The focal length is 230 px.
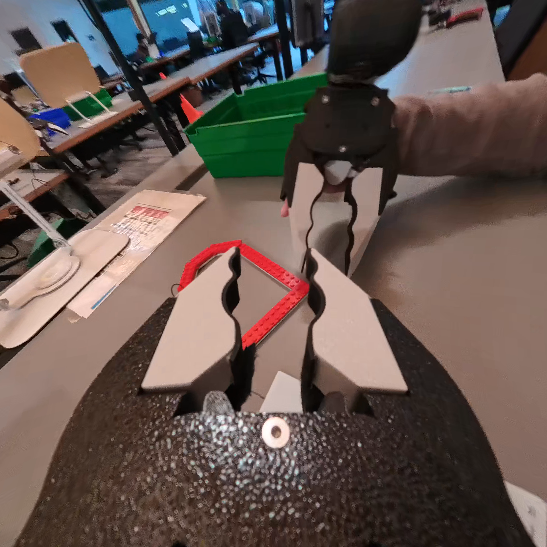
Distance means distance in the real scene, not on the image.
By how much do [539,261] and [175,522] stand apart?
0.331 m

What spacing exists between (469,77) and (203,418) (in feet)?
2.970

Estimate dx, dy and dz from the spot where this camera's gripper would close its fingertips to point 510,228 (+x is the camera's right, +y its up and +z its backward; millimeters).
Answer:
(259, 35, -99)

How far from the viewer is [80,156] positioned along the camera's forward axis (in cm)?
141.9

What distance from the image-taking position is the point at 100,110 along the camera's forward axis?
1594mm

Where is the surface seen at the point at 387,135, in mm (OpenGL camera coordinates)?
(95, 116, -192)

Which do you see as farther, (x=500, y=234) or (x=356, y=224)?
(x=500, y=234)

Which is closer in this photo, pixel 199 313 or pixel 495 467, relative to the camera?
pixel 495 467

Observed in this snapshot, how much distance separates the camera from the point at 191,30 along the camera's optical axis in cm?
441.8

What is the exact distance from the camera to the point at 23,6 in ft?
15.737

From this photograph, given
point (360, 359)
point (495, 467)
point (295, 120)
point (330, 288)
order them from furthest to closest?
point (295, 120)
point (330, 288)
point (360, 359)
point (495, 467)

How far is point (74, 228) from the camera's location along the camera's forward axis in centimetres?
157.4

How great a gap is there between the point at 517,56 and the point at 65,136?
2017 mm

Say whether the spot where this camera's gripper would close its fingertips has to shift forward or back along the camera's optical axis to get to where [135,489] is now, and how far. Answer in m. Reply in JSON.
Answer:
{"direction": "back", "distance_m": 0.110}

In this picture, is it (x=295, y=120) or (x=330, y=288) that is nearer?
(x=330, y=288)

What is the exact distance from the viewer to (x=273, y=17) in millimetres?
4014

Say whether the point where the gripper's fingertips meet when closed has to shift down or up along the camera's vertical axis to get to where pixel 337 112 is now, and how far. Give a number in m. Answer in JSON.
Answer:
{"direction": "up", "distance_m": 0.121}

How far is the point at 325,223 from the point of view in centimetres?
32.7

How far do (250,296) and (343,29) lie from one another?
0.229 meters

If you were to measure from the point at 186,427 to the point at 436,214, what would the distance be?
344 mm

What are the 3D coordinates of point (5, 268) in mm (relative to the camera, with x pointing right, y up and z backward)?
(-2216, 44, -1900)

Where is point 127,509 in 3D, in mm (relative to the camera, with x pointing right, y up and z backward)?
(-25, -41, -40)

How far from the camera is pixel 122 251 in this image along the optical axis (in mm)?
403

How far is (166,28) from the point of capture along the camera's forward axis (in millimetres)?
4738

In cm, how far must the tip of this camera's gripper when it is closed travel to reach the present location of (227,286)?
6.0

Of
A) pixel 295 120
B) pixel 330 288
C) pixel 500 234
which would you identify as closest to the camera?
pixel 330 288

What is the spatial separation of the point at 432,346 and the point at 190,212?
0.412 meters
